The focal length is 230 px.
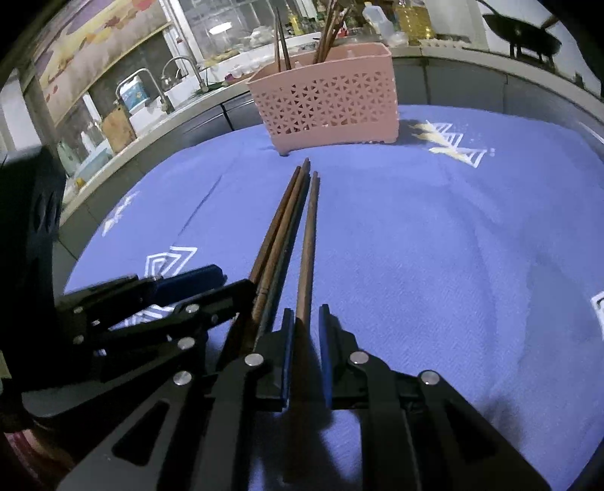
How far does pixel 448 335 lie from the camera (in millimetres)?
100

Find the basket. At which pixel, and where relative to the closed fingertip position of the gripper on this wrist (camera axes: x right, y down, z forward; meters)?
(325, 98), offset (0.022, -0.206, 0.075)

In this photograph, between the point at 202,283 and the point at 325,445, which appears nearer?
the point at 325,445

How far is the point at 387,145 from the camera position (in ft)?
0.735

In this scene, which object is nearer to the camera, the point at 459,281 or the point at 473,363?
the point at 473,363

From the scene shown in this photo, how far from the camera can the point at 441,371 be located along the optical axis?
0.091 meters

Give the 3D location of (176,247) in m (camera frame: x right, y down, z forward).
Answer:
(-0.134, -0.012, 0.220)

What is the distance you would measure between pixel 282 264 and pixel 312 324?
4.9 centimetres

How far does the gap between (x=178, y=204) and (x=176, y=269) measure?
13.1cm

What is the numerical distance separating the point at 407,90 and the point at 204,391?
0.981 meters

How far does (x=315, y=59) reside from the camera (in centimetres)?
21.3

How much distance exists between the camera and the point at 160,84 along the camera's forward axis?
0.738 m

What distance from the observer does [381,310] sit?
0.122 metres

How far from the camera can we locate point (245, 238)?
192 millimetres

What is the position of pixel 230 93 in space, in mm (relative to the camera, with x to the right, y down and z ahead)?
(-229, -520, 569)

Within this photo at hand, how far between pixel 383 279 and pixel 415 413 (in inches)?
3.36

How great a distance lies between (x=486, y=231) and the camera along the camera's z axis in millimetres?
126

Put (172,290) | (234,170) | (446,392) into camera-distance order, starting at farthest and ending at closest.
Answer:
(234,170), (172,290), (446,392)
